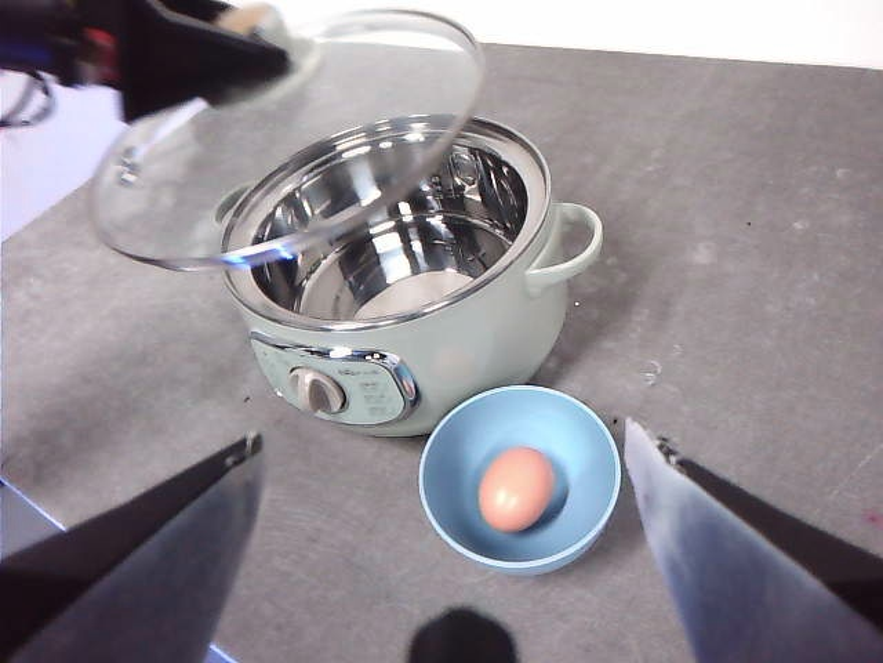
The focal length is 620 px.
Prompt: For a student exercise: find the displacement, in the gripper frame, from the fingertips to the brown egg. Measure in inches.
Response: 1.6 inches to the right, then 6.1 inches down, then 8.0 inches forward

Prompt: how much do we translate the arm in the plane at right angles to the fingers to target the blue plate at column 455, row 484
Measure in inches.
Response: 0.1 inches to the right, then 6.6 inches down

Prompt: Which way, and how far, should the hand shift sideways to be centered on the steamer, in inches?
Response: 0.6 inches to the right

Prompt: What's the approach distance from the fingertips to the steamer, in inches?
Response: approximately 9.4 inches

